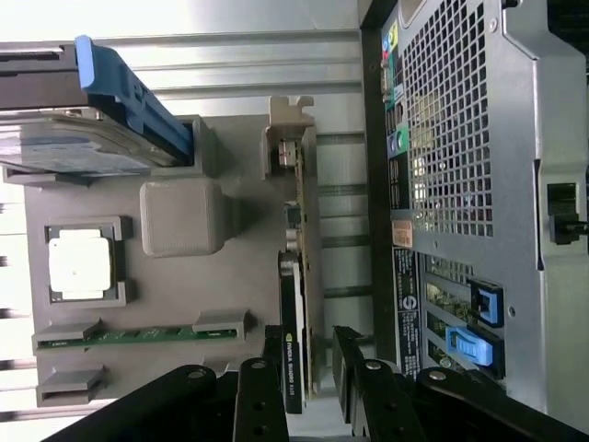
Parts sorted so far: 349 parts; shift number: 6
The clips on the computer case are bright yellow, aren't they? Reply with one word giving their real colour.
Blue
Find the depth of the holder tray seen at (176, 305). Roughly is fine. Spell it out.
twenty-seven centimetres
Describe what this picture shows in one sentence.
A black gripper is positioned over a grey tray holding computer parts, next to an open metal computer case.
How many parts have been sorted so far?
349 parts
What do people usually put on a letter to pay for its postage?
A stamp
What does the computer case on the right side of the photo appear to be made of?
Grey metal
